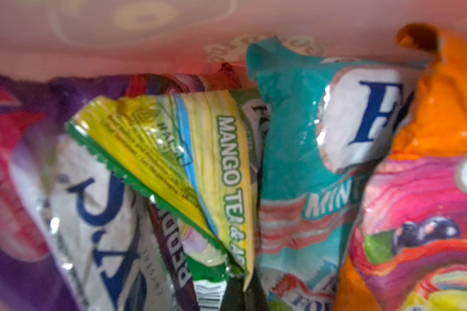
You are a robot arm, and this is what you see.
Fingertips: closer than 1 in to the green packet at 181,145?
nope

